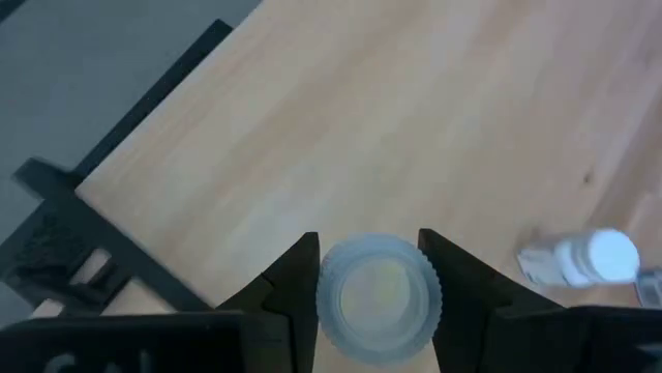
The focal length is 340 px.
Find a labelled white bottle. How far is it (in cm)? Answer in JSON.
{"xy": [590, 258], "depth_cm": 24.8}
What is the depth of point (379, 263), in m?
0.087
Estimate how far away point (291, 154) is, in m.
0.180
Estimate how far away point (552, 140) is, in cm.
35.6
